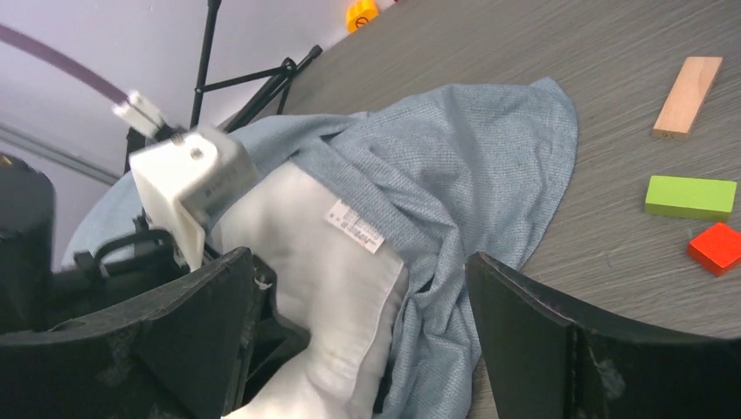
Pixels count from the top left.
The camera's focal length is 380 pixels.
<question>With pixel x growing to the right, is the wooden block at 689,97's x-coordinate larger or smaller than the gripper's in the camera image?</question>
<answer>larger</answer>
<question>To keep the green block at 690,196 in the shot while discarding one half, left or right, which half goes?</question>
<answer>left</answer>
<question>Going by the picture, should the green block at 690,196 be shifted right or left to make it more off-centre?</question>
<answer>right</answer>
